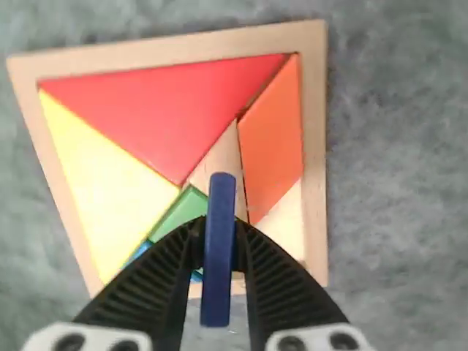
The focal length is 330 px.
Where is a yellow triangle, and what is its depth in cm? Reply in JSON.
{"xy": [103, 189], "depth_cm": 15.1}
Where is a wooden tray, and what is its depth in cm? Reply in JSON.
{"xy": [315, 110], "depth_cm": 13.3}
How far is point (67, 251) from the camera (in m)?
0.178
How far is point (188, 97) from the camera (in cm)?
13.3
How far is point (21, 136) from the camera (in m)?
0.154
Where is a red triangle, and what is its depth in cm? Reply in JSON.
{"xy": [168, 110], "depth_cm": 13.5}
